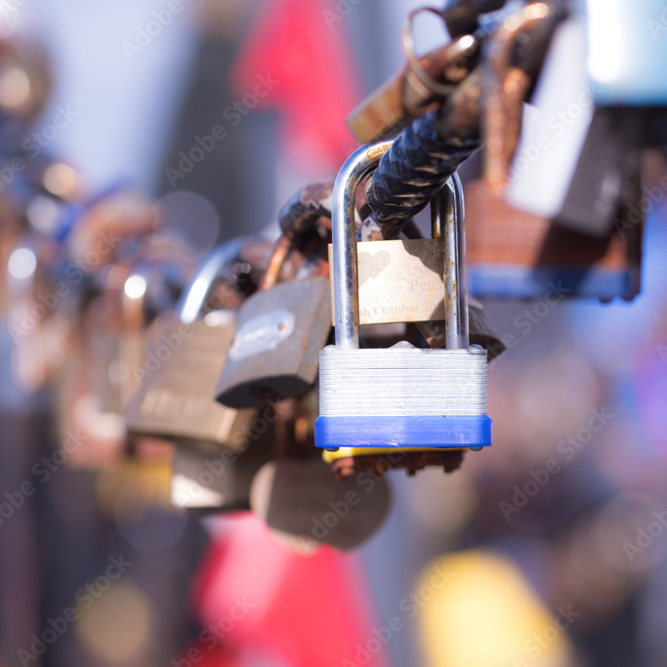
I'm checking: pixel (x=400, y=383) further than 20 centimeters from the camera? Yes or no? Yes
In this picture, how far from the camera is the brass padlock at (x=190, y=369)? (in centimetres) Approximately 39.1 centimeters
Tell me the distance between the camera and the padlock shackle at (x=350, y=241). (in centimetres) Approximately 29.6 centimeters
